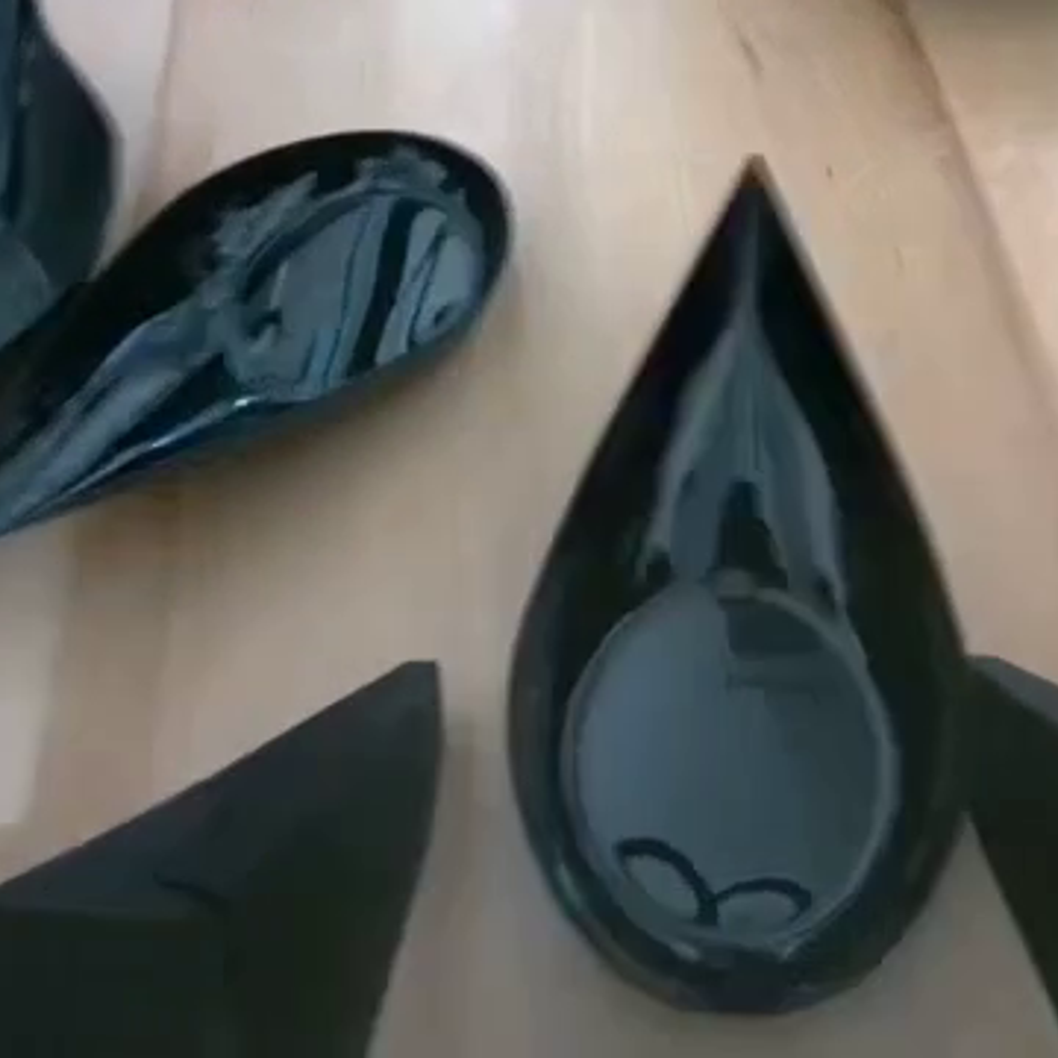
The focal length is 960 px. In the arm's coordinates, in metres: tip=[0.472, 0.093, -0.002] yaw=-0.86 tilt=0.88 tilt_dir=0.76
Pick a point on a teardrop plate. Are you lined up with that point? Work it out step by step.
Teardrop plate: pixel (745, 648)
Where the gripper would land, going straight down: (708, 698)
Gap right in the picture ≈ 0.004 m
Gap up in the picture ≈ 0.002 m
Picture right, in the arm's axes = (cos(yaw), sin(yaw)) = (cos(-0.86), sin(-0.86)) = (0.652, -0.758)
Picture up, in the arm's axes = (-sin(yaw), cos(yaw)) = (0.758, 0.652)
Move = gap right · picture right + gap up · picture up = 0.004 · (0.652, -0.758) + 0.002 · (0.758, 0.652) = (0.004, -0.002) m
Goal = tip + move = (0.472, 0.093) + (0.004, -0.002) = (0.476, 0.091) m
Distance to move = √(0.004² + (-0.002)²) = 0.004 m
Lined up (within 0.02 m)? 0.004 < 0.02, so yes
